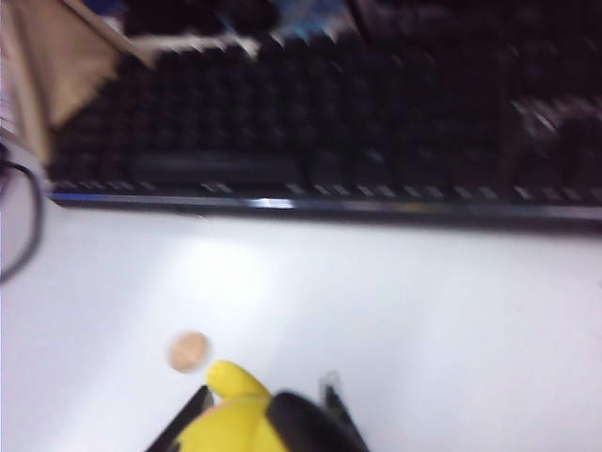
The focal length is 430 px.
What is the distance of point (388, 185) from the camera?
21.5 cm

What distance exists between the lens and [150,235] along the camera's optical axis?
27.1cm

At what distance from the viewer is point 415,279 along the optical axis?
0.21 m

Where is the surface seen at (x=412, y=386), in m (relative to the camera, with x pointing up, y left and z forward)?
(-0.067, -0.044, 0.178)

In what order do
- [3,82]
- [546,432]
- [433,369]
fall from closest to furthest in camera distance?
1. [546,432]
2. [433,369]
3. [3,82]

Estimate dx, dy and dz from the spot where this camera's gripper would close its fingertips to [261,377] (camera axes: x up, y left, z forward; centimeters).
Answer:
(-3.2, 1.2, 9.9)

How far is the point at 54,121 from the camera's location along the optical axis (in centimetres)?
32.8

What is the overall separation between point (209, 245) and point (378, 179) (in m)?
0.11

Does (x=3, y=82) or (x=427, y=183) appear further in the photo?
(x=3, y=82)

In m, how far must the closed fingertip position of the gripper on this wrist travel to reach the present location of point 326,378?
0.10

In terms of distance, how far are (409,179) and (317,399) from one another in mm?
111

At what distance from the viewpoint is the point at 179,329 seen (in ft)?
0.72

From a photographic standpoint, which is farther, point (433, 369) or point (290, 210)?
point (290, 210)

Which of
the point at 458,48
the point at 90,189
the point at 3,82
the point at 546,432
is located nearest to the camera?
the point at 546,432

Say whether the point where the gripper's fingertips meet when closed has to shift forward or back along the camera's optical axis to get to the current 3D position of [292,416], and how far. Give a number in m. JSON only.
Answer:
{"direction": "back", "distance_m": 0.036}

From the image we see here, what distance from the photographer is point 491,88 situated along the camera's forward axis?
225 mm

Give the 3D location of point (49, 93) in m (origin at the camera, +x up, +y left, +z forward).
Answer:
(0.098, 0.192, 0.321)

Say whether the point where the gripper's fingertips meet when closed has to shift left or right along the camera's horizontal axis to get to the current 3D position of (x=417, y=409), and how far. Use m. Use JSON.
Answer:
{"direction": "right", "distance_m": 0.053}

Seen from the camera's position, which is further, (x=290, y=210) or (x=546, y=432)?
(x=290, y=210)

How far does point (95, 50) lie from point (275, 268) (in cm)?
24.4

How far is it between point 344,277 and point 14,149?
316 mm

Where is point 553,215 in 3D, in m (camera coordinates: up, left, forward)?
(0.004, -0.109, 0.189)

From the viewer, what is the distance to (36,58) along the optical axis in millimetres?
306

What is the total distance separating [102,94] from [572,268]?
0.33 metres

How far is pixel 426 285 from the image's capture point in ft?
0.68

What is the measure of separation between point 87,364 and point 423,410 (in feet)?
0.54

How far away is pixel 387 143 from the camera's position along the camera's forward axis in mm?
222
